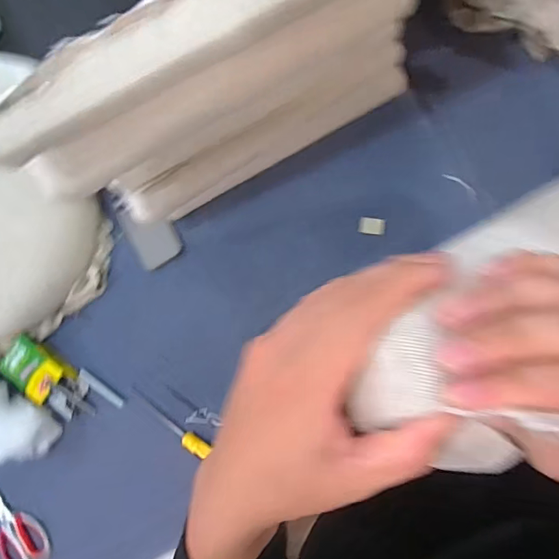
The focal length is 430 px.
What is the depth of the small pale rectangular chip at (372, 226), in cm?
74.0
